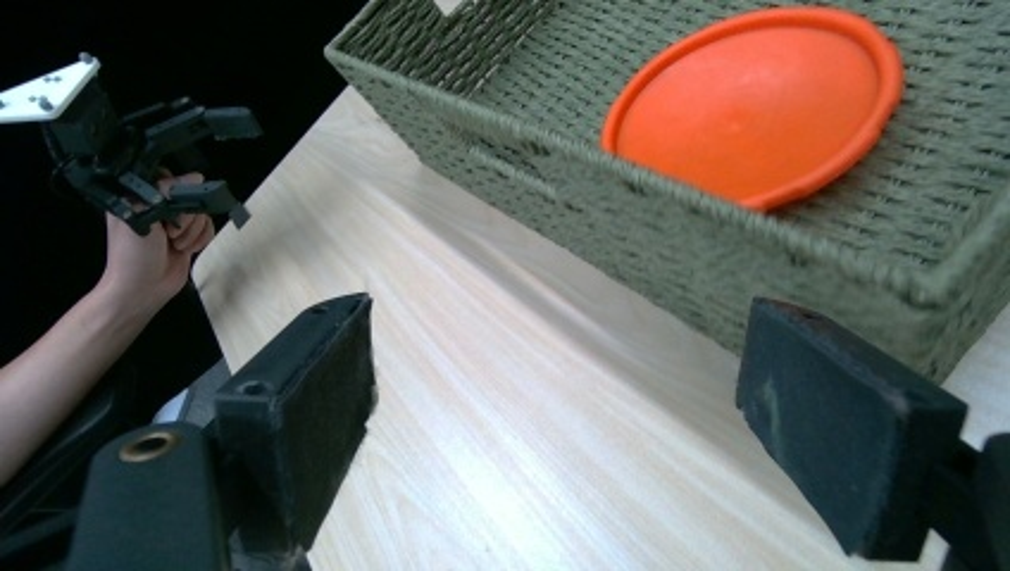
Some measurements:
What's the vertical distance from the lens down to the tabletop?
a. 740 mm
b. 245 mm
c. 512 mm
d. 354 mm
b. 245 mm
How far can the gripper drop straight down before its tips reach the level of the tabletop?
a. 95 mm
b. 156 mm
b. 156 mm
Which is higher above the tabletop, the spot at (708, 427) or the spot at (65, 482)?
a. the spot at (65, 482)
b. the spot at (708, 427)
a. the spot at (65, 482)
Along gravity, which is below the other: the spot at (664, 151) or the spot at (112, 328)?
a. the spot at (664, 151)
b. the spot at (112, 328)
a. the spot at (664, 151)
